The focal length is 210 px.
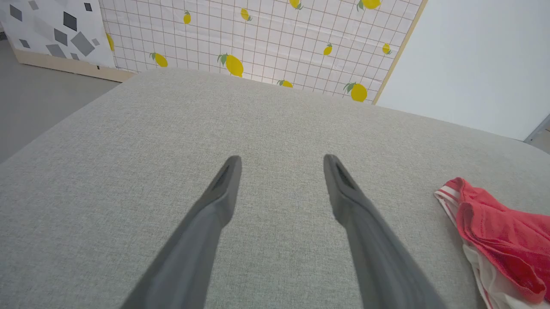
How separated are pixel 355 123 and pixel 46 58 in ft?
4.70

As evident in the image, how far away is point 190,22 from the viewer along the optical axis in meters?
0.83

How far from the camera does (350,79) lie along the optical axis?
94.2 centimetres

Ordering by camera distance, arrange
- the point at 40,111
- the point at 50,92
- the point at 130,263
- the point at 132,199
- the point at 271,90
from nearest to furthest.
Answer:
the point at 130,263 < the point at 132,199 < the point at 271,90 < the point at 40,111 < the point at 50,92

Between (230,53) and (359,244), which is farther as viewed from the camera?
(230,53)

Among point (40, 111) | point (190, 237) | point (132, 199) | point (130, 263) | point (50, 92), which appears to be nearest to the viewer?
point (190, 237)

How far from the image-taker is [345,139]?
0.32m

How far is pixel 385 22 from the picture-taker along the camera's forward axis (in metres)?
0.80

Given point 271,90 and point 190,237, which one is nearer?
point 190,237

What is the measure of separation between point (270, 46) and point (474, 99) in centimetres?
116.4

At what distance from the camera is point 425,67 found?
3.417 ft

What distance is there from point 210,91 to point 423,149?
0.38 meters

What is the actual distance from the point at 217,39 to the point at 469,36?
115.7cm

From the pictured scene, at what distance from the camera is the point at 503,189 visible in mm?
306

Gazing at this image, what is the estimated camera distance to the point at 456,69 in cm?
103.5

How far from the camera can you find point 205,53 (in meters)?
0.91

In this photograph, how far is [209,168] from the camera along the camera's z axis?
242 millimetres

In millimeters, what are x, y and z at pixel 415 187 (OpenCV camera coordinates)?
(184, 53, 270)

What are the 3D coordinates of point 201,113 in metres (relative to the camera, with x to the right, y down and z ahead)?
(-0.110, -0.051, 0.318)

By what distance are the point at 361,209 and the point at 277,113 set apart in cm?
29.4

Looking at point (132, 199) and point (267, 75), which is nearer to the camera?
point (132, 199)

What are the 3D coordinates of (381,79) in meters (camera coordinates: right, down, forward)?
(0.478, -0.305, 0.934)

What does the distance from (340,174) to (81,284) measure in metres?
0.20
